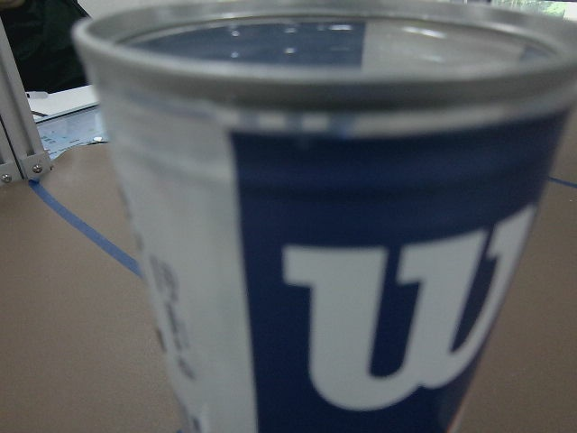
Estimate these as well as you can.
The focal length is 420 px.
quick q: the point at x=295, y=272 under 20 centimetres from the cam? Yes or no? Yes
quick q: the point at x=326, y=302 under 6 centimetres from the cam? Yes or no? No
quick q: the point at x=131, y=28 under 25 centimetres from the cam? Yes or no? Yes
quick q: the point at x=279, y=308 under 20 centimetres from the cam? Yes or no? Yes
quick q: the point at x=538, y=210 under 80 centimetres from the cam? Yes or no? Yes
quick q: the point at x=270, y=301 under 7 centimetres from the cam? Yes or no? No
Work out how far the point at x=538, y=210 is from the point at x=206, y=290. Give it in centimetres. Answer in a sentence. That's roughly 39.7 centimetres.
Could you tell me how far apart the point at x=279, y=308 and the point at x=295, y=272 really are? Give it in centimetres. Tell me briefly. Looks like 1.1 centimetres.
